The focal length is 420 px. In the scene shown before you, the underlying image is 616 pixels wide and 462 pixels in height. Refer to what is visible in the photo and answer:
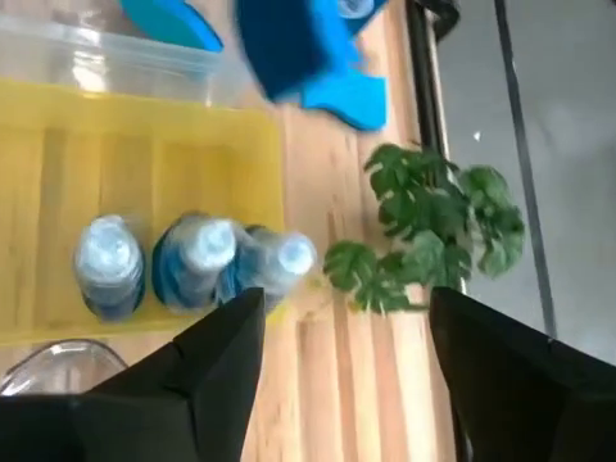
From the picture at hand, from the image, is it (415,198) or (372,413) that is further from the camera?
(372,413)

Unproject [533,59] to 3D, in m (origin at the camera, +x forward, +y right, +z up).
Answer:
(2.038, 1.124, 0.855)

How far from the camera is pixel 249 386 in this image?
90 millimetres

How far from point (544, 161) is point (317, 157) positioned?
6.057 ft

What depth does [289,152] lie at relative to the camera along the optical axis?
448 mm

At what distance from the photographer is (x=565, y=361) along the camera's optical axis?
0.065 meters

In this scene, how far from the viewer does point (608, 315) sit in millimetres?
1885

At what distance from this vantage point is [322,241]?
17.44 inches

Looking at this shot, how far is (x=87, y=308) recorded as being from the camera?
0.312m

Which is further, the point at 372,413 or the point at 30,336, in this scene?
the point at 372,413

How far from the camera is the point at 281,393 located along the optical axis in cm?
39.4

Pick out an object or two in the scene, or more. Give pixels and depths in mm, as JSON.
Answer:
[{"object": "soap bottles", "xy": [191, 262], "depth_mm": 231}]

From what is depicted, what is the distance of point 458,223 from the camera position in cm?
38.9

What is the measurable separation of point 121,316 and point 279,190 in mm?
161

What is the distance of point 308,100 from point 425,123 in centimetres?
16.2

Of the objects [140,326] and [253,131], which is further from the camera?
[253,131]

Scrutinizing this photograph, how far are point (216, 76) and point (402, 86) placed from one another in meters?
0.306

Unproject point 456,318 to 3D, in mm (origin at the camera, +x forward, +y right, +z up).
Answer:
(89, 32, -19)
